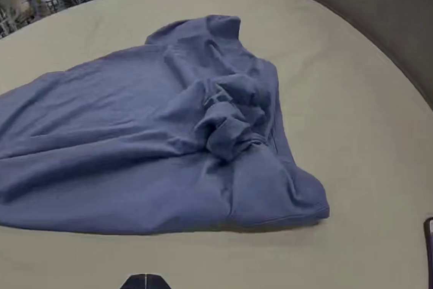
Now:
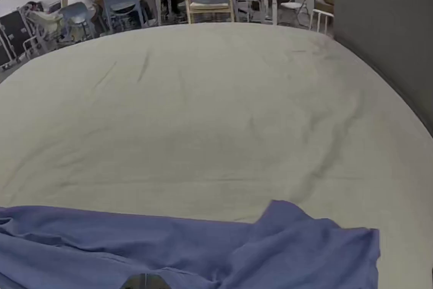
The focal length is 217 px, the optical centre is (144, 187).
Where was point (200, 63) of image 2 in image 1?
[152, 18]
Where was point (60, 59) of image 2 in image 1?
[22, 36]
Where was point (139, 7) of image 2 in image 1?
out of view
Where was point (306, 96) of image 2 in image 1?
[264, 39]
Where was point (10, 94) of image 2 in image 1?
out of view
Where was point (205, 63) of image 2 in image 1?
[157, 18]
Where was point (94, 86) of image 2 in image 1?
[45, 55]
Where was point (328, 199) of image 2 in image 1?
[284, 136]
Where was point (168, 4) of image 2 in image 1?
out of view
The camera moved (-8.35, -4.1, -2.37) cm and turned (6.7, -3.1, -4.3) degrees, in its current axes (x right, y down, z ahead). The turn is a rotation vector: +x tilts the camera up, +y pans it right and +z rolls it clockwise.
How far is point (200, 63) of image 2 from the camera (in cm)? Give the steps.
In image 1: (152, 18)
Lens distortion: too large to triangulate
Depth by eye ~ 57.7 cm
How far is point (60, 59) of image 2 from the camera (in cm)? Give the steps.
In image 1: (22, 36)
Lens distortion: too large to triangulate
Depth by eye ~ 101.0 cm
